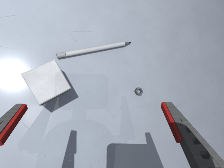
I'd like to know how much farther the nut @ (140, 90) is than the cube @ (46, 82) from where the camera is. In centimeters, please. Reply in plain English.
9.1 centimetres farther.

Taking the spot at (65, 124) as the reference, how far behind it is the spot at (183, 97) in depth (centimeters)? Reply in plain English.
The spot at (183, 97) sits 8.8 centimetres further back.

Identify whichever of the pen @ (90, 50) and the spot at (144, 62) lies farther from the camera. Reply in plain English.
The spot at (144, 62) sits farther back.

